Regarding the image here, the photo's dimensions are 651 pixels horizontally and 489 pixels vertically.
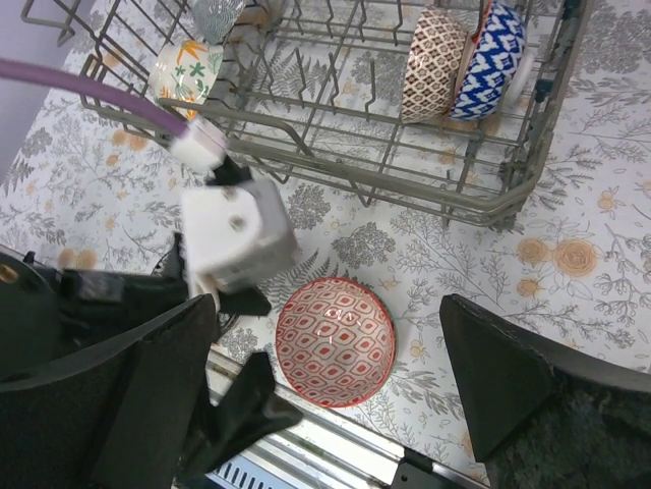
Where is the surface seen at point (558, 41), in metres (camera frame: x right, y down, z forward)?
(0.221, -0.200, 0.379)

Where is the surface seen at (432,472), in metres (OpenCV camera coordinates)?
(0.103, 0.222, 0.393)

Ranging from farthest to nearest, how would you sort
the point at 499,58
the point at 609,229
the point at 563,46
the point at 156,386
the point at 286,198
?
the point at 286,198 → the point at 609,229 → the point at 563,46 → the point at 499,58 → the point at 156,386

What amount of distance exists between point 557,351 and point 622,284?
0.383 metres

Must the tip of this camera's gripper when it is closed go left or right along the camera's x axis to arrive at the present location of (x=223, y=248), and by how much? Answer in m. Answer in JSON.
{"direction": "left", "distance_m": 0.044}

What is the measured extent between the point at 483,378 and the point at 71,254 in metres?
0.650

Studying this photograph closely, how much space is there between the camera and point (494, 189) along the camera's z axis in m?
0.410

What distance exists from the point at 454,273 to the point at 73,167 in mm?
606

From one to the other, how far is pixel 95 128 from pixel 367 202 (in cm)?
48.6

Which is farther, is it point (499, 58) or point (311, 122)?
point (311, 122)

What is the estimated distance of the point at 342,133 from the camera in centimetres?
51.0

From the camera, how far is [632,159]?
16.16 inches

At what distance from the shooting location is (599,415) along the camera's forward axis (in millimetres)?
60

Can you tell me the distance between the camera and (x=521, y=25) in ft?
1.132

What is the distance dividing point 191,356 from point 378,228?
0.367 metres

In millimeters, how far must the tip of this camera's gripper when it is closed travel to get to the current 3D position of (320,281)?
231

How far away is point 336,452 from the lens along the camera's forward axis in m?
0.425

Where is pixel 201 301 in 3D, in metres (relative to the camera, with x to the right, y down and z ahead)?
(-0.043, 0.018, 0.135)

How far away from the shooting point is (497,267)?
1.388 ft

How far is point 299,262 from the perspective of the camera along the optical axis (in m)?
0.488

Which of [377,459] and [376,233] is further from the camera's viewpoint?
[376,233]

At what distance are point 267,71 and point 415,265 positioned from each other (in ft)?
1.141

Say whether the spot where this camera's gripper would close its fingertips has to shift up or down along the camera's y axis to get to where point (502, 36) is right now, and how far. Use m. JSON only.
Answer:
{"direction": "up", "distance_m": 0.200}

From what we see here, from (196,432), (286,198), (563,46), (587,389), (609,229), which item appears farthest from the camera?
(286,198)

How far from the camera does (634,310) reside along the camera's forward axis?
380 millimetres

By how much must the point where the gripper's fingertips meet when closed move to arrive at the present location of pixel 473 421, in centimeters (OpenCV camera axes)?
(4.2, 3.1, -3.5)

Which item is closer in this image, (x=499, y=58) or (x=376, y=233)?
(x=499, y=58)
